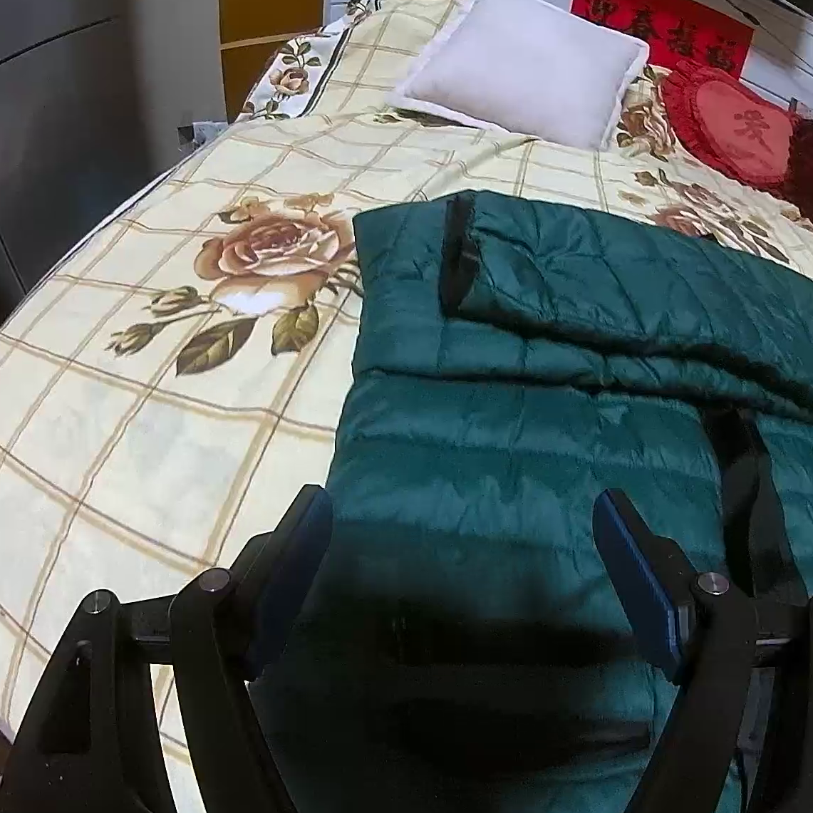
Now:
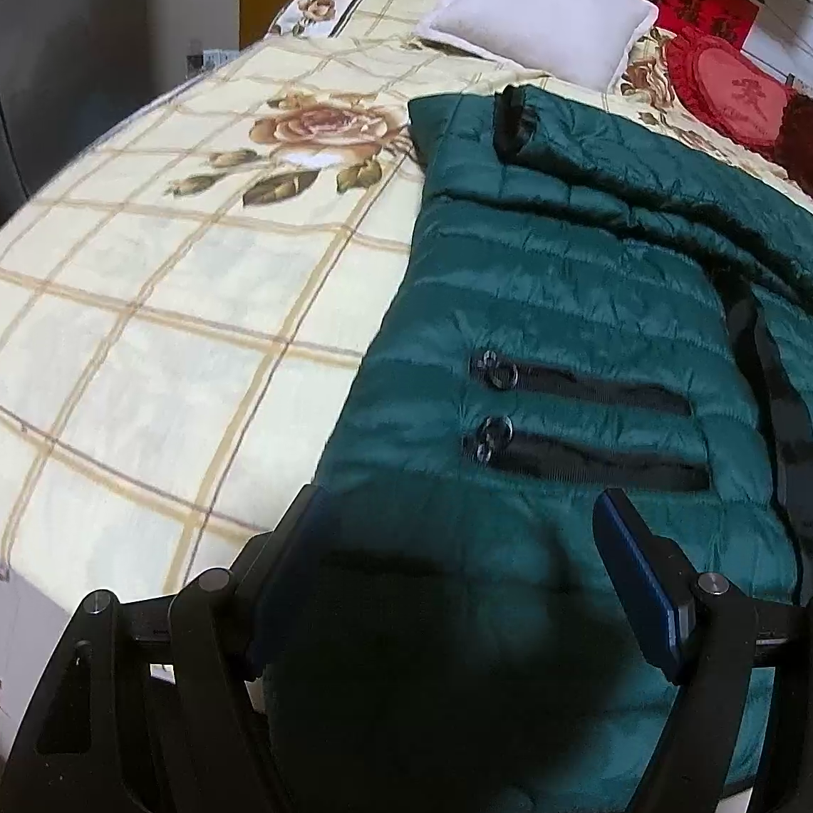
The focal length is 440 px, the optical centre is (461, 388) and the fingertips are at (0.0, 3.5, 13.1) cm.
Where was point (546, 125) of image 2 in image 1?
[490, 266]
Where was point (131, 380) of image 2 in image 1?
[81, 587]
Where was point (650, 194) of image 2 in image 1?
[630, 342]
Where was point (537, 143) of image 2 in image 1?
[480, 294]
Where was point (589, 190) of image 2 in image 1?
[551, 344]
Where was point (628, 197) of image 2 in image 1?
[601, 346]
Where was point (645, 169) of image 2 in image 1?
[624, 305]
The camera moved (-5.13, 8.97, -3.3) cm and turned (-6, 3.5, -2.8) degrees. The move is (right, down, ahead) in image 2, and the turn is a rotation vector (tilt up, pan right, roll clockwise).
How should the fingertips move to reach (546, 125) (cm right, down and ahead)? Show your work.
Match in image 1: (490, 266)
Lens distortion: too large to triangulate
Depth by eye ≈ 25.6 cm
Right of the camera ≈ 5.8 cm
Down from the camera ≈ -17.9 cm
From the fingertips = (right, down, depth) - fingertips = (5.8, -17.9, 25.6) - (0.0, 3.5, 13.1) = (5.8, -21.4, 12.5) cm
Is that point where the fingertips would close? no
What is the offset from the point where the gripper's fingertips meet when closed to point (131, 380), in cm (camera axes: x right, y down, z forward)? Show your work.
Match in image 1: (81, 587)
Lens distortion: too large to triangulate
Depth by eye ≈ 18.6 cm
Right of the camera ≈ -17.6 cm
Down from the camera ≈ -0.4 cm
From the fingertips = (right, down, depth) - fingertips = (-17.6, -0.4, 18.6) - (0.0, 3.5, 13.1) = (-17.6, -3.9, 5.5) cm
Is that point where the fingertips would close? no
